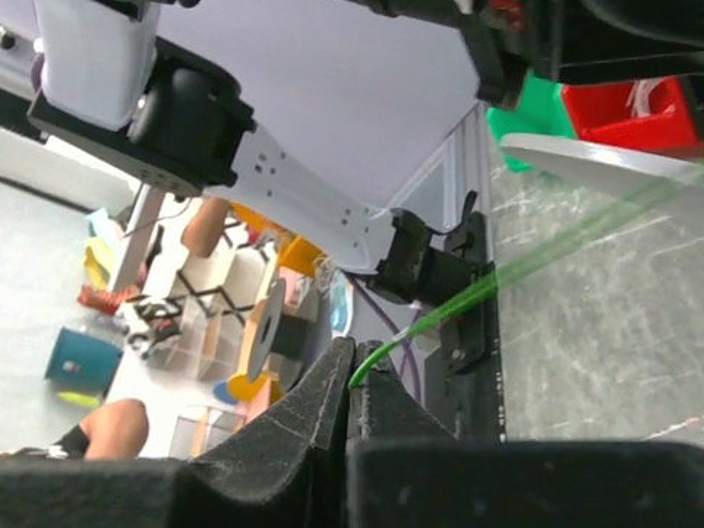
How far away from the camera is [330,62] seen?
0.844m

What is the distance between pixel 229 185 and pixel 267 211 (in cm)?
6.7

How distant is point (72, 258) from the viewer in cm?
338.7

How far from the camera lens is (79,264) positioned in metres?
3.384

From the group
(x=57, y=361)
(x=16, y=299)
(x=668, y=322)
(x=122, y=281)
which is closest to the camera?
(x=668, y=322)

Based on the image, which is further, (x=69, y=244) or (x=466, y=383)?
(x=69, y=244)

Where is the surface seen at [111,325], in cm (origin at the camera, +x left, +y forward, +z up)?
(114.6, 308.9, -29.5)

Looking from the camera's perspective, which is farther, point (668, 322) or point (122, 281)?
point (122, 281)

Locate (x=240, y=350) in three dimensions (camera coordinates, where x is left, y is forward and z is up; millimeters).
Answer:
(538, 3112, -420)

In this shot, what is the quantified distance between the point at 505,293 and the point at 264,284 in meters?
2.767

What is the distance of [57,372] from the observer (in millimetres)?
2842

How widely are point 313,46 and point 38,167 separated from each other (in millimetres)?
3104

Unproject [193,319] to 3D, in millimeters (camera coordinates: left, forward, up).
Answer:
(765, 3121, -270)

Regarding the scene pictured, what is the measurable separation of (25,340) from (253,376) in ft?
7.704

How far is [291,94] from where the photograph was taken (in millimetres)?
891

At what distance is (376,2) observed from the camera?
0.690 feet

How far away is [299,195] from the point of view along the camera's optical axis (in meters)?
0.568

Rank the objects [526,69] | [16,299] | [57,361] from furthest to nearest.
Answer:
[16,299] → [57,361] → [526,69]

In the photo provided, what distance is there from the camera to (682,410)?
0.420 m

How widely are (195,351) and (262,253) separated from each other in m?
0.714

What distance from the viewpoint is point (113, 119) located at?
429 mm

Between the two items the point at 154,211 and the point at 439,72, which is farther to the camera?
the point at 154,211

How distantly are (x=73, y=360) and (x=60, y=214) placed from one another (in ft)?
3.333
